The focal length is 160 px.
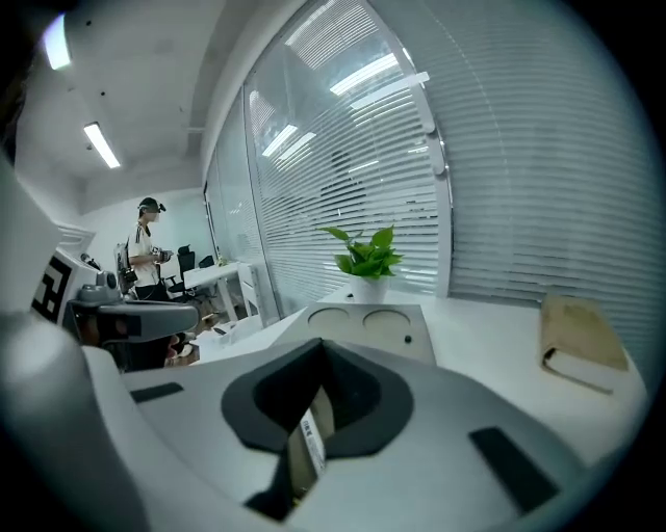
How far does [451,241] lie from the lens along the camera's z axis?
1.095 feet

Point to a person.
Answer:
(147, 244)

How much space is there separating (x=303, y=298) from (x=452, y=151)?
91.3 centimetres

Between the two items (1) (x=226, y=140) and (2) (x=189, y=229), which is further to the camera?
(2) (x=189, y=229)

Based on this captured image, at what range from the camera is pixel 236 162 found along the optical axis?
3.236 ft

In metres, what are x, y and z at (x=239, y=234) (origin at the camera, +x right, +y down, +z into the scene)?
(-0.798, -0.266, 1.271)

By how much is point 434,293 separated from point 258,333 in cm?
48.2

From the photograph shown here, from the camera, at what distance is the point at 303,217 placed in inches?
27.87

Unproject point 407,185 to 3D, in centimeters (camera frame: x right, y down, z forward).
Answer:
(21.4, -21.7, 37.9)

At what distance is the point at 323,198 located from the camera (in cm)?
59.9

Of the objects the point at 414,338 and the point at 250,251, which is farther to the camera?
the point at 250,251

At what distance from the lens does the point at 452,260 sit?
1.156 feet

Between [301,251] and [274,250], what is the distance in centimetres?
30.0

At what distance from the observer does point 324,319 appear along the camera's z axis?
0.293 m

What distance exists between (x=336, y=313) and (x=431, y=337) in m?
0.194

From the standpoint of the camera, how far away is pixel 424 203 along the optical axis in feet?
1.197

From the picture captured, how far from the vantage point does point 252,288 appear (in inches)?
30.03

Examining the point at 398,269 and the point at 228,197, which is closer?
the point at 398,269
